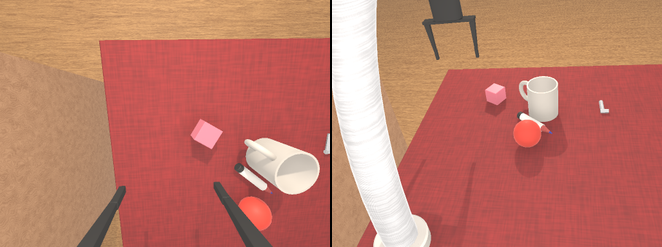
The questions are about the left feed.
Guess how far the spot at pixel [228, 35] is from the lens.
Around 904 millimeters.
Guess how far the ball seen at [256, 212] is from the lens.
Around 246 millimeters.
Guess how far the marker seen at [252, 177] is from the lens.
Around 269 millimeters.
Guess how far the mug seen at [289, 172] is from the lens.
Around 244 millimeters.
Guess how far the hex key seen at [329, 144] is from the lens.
Around 270 millimeters.
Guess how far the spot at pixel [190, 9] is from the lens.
Around 883 millimeters.
